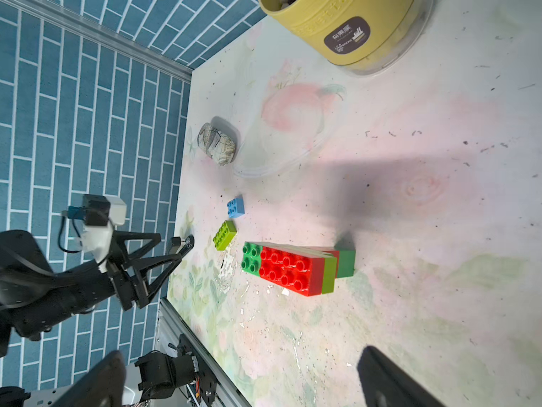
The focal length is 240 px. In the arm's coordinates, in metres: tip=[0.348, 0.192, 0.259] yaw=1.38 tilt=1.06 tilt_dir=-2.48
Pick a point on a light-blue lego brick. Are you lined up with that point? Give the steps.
Light-blue lego brick: at (234, 206)
Going straight down, the gripper lands at: (435, 300)
Gap right in the picture: about -0.319 m
Gap up in the picture: about 0.138 m
Picture right, in the arm's axes = (cos(yaw), sin(yaw)) = (cos(1.38), sin(1.38)) = (0.190, 0.982)
Picture up, in the arm's axes = (-sin(yaw), cos(yaw)) = (-0.982, 0.190)
Move = gap right * picture right + gap up * picture up = -0.319 * (0.190, 0.982) + 0.138 * (-0.982, 0.190) = (-0.196, -0.287) m
Target = tip + move = (0.348, 0.192) + (-0.196, -0.287) = (0.152, -0.095) m
Length of the move = sqrt((-0.196)^2 + (-0.287)^2) = 0.348 m
Lined up (within 0.02 m)? 0.348 >= 0.02, so no
